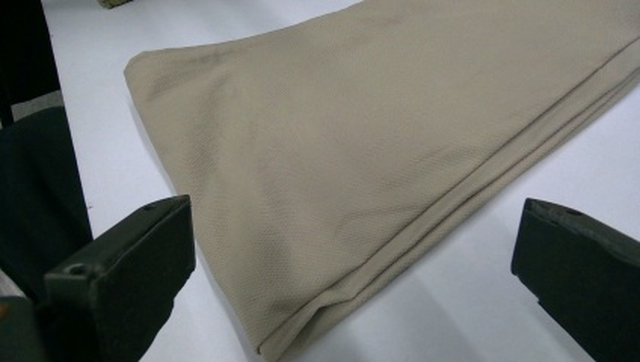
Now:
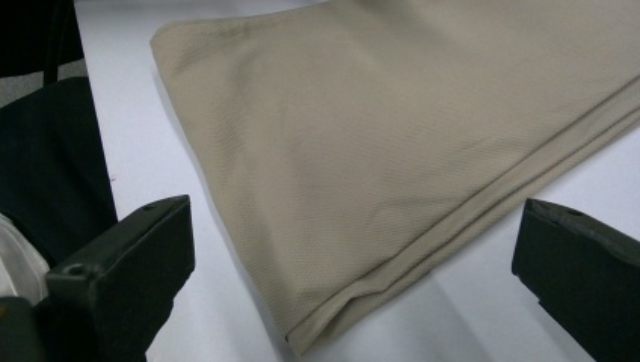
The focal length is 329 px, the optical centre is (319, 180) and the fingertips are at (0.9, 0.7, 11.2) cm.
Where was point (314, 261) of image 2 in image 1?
[283, 274]
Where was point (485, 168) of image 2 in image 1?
[445, 175]
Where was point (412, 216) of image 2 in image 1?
[377, 225]
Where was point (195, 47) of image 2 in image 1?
[167, 75]
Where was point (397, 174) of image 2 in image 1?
[362, 186]
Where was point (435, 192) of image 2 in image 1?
[398, 201]
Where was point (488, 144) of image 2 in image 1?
[447, 152]
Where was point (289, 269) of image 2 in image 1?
[259, 283]
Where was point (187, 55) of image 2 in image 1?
[160, 82]
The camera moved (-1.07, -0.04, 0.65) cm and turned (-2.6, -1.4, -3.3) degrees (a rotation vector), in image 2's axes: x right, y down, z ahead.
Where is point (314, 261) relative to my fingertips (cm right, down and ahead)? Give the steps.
Match in image 1: (283, 274)
Lens distortion: small
With the camera's turn undone = (283, 274) rotated by (2.6, 1.4, 3.3) degrees = (287, 256)
Shift in x = 287 - 314 = -27 px
Pixels from centre = 287 - 319 = -32 px
Depth = (focal length * move right - pixels from centre * move ahead) / shift = (329 * (-1.07) - (-32) * 0.65) / (-27) = (-352.03 - (-20.8)) / (-27) = -331.23 / (-27) = 12.3 cm
Right of the camera = (x - centre x) * depth / focal length = (314 - 319) * 12.3 / 329 = -0.2 cm
Down from the camera = (y - centre y) * depth / focal length = (261 - 180) * 12.3 / 329 = 3.0 cm
From the fingertips = (right, down, depth) - fingertips = (-0.2, 3.0, 12.3) - (0.9, 0.7, 11.2) = (-1.1, 2.3, 1.1) cm
Would the fingertips close on that exact spot? no
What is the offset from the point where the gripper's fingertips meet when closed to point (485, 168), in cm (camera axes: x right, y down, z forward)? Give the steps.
Match in image 1: (445, 175)
Lens distortion: small
With the camera's turn undone = (445, 175) rotated by (2.6, 1.4, 3.3) degrees = (455, 168)
Shift in x = 455 - 485 = -30 px
Pixels from centre = 455 - 319 = 136 px
Depth = (focal length * move right - pixels from centre * move ahead) / shift = (329 * (-1.07) - 136 * 0.65) / (-30) = (-352.03 - 88.4) / (-30) = -440.43 / (-30) = 14.7 cm
Right of the camera = (x - centre x) * depth / focal length = (485 - 319) * 14.7 / 329 = 7.4 cm
Down from the camera = (y - centre y) * depth / focal length = (168 - 180) * 14.7 / 329 = -0.5 cm
From the fingertips = (right, down, depth) - fingertips = (7.4, -0.5, 14.7) - (0.9, 0.7, 11.2) = (6.5, -1.2, 3.5) cm
Would the fingertips close on that exact spot? no
